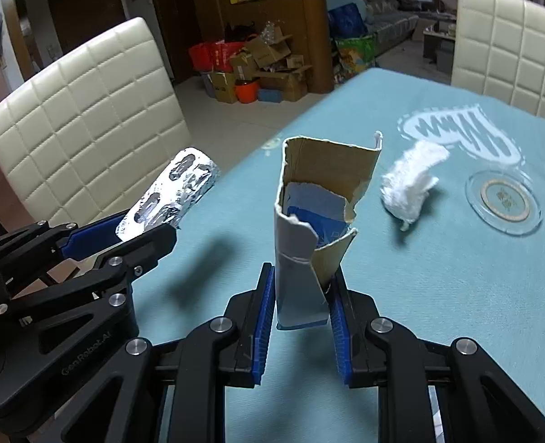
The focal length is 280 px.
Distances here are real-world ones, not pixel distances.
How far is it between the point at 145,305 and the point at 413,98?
0.415 m

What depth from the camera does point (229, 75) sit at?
2.098 meters

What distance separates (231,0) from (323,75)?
110.7cm

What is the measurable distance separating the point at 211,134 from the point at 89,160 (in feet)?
5.269

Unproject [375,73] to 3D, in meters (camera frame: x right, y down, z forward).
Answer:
(0.179, -0.264, 0.425)

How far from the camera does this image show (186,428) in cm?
4.4

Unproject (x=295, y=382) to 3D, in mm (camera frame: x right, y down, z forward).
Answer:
(11, 95, 145)

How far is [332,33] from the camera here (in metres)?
2.042

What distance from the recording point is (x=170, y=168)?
0.541ft

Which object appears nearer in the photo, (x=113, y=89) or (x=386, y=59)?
(x=113, y=89)

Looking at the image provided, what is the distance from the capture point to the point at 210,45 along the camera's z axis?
2.013m

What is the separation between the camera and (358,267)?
18.8 cm

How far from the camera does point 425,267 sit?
0.574 feet

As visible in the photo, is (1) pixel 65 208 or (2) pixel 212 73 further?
(2) pixel 212 73

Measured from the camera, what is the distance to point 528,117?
0.271m

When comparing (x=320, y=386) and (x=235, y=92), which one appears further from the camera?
(x=235, y=92)
